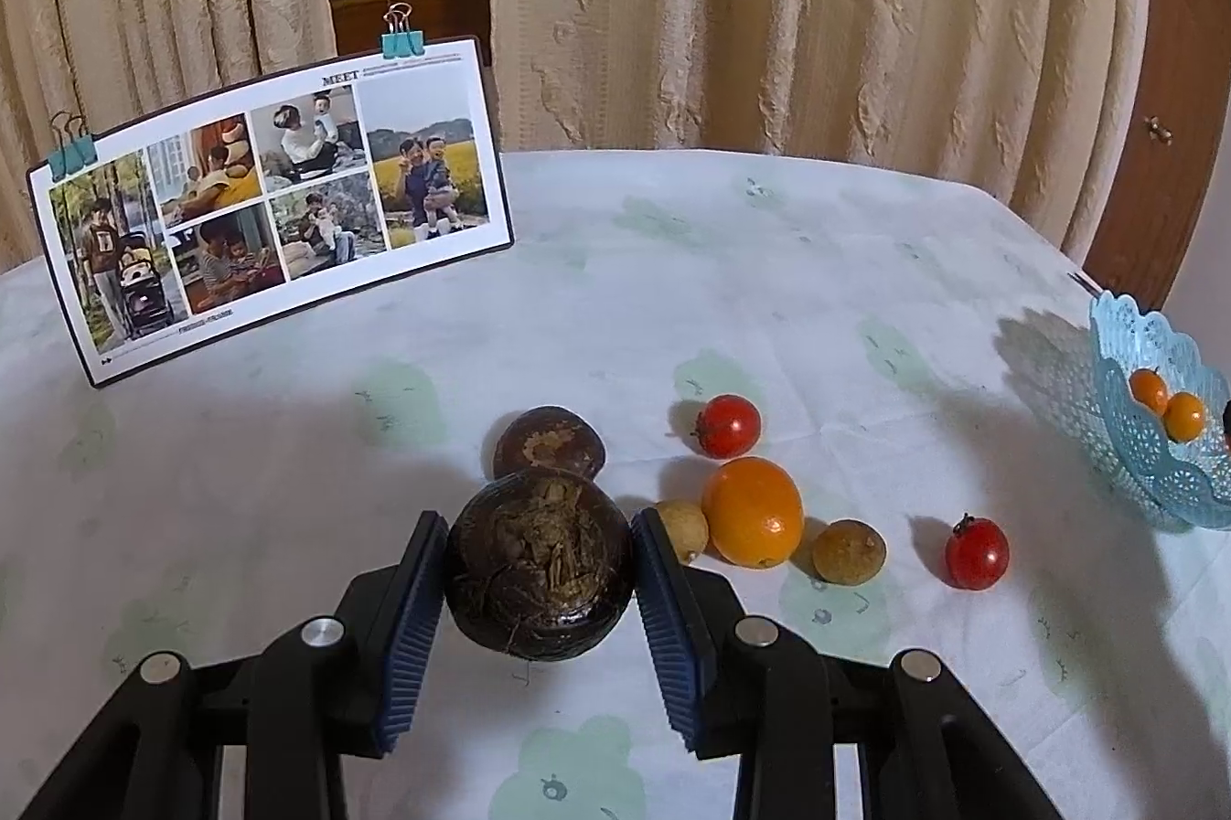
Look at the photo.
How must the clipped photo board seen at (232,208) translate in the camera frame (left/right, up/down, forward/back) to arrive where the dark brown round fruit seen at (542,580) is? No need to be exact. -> right by 18 cm, down by 14 cm, back by 18 cm
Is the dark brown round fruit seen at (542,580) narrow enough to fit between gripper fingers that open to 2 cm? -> no
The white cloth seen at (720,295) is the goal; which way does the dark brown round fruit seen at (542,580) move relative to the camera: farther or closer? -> farther
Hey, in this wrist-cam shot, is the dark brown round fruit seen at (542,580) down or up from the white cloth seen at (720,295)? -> down
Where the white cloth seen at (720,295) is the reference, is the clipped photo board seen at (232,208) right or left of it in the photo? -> left
